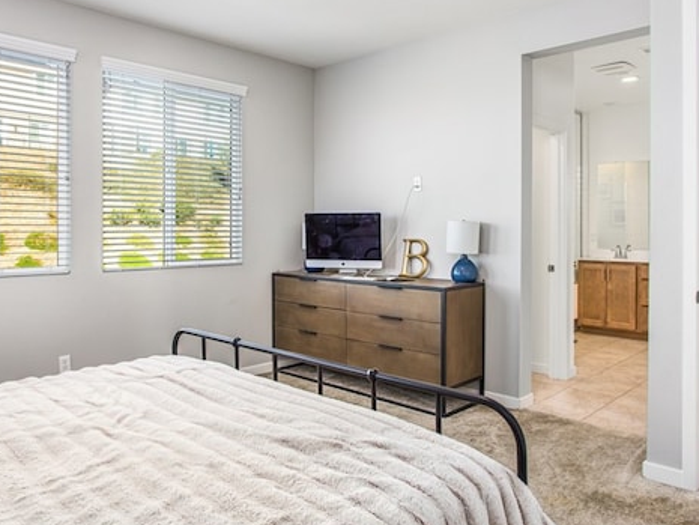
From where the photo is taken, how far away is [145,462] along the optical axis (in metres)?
1.45

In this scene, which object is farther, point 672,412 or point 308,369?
point 308,369

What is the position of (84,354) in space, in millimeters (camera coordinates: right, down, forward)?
(-1722, 594, 3693)

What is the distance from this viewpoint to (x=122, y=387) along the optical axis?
83.6 inches

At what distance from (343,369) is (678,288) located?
5.38 feet

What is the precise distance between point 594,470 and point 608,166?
4954 millimetres

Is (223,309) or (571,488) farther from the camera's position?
(223,309)

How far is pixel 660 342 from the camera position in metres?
2.66

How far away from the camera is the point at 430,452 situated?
4.93 ft

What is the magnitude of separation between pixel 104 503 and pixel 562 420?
3047mm

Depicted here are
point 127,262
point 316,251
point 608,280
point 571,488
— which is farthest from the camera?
point 608,280

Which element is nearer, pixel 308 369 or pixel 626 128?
pixel 308 369

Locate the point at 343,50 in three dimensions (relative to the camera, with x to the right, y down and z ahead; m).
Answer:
(-0.05, -1.74, 4.55)

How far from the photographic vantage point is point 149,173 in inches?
159

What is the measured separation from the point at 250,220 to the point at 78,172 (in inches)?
55.4

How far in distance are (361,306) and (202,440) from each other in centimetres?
263

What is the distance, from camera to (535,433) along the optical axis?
3.36 meters

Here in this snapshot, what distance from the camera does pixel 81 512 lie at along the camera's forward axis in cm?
121

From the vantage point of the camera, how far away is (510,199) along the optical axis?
12.6 ft

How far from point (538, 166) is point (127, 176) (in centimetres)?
324

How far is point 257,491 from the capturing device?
4.23 feet

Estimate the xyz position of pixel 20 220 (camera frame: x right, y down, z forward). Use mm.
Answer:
(-2003, -258, 3421)

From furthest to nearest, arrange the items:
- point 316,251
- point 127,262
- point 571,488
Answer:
point 316,251 > point 127,262 > point 571,488
